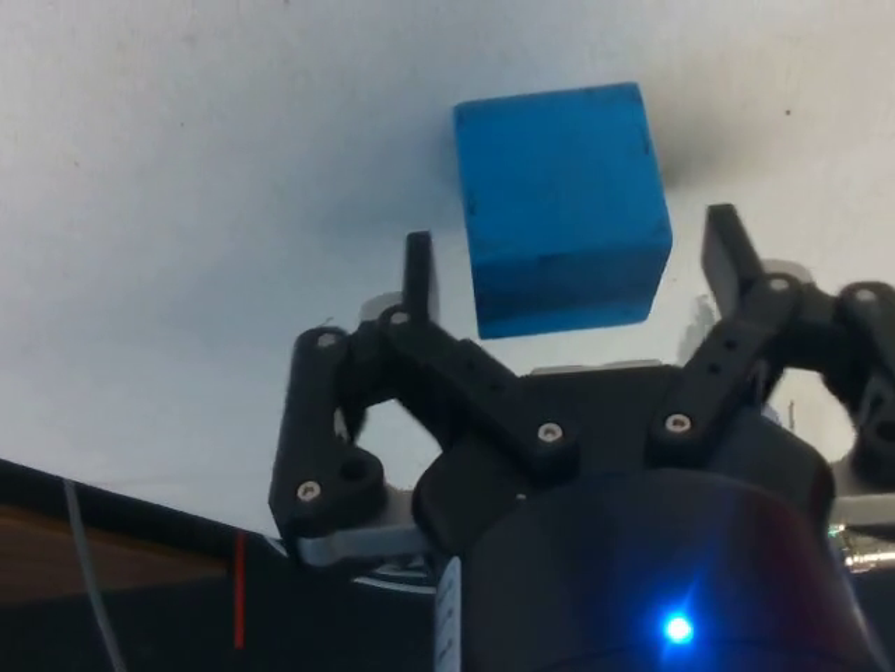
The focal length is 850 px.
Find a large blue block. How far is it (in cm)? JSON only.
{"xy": [567, 213], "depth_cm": 21.1}
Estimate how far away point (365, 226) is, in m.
0.280
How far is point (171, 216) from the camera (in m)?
0.266
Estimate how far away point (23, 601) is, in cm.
108.2
